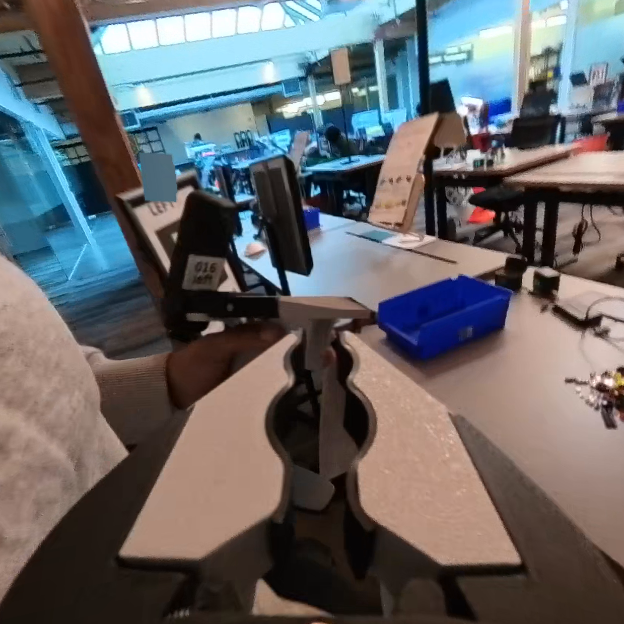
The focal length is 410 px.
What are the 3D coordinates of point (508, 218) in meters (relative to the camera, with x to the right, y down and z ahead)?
(1.787, -0.809, 3.805)

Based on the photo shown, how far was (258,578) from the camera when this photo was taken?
6.8 cm

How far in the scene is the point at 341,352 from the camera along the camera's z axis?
12.3cm

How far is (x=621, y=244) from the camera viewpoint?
327.5cm

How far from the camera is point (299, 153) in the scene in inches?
133.28

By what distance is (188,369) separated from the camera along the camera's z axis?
0.327 m

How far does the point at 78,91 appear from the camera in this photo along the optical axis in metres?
1.835

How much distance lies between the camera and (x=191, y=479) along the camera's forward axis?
7.4 centimetres

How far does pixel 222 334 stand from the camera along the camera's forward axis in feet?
1.047

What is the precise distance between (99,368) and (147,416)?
0.058 m

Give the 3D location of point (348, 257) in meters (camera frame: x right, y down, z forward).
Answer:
(0.170, -0.234, 1.918)

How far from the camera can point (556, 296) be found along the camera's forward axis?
1.190 meters

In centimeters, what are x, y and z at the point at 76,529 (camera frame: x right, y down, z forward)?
(-4.0, 3.7, 6.5)
